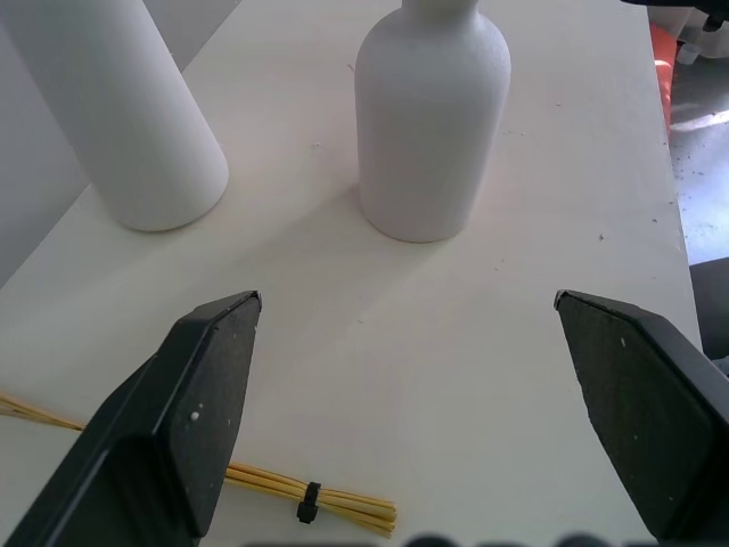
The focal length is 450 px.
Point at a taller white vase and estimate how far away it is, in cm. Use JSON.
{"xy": [434, 62], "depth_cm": 18.2}
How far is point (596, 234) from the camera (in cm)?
27.0
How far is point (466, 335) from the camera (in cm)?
23.6
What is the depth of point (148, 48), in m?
0.21
